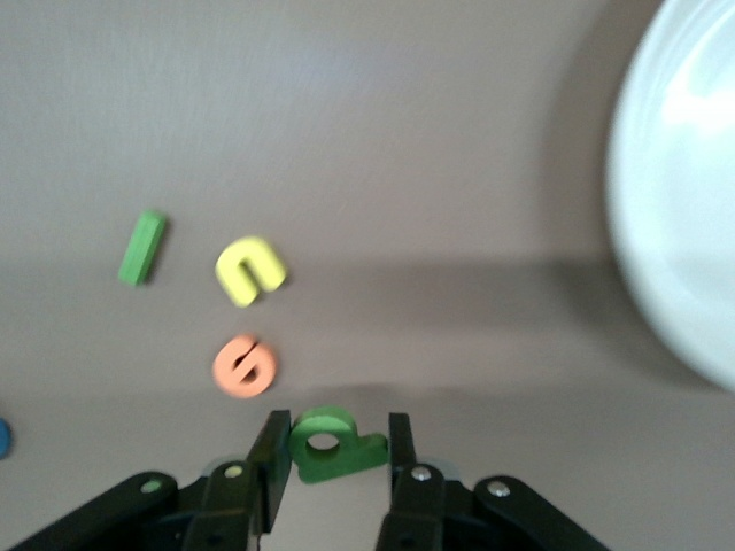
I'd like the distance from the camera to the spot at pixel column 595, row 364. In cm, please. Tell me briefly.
Looks like 20 centimetres.
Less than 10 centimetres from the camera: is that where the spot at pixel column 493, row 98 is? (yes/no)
no
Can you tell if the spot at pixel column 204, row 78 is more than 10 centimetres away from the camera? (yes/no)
yes
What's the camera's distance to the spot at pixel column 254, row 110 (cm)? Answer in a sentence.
It's 18 centimetres away.
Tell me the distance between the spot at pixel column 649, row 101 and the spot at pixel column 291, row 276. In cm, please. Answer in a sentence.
It comes to 15 centimetres.
